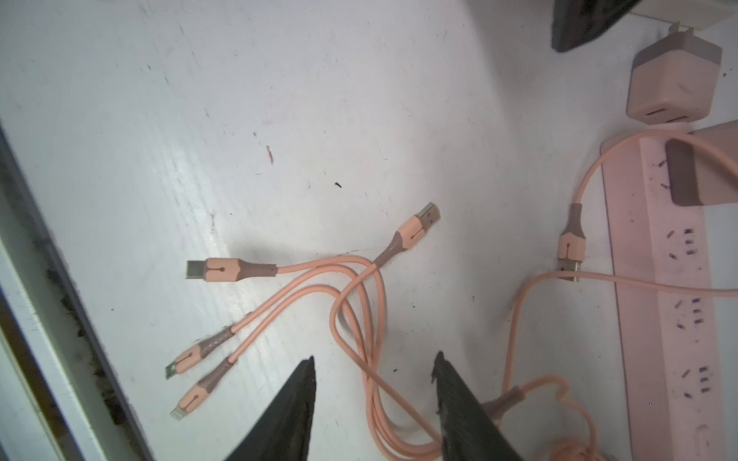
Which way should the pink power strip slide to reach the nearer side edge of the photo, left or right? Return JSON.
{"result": "right"}
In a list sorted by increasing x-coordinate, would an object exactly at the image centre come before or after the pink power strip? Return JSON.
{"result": "before"}
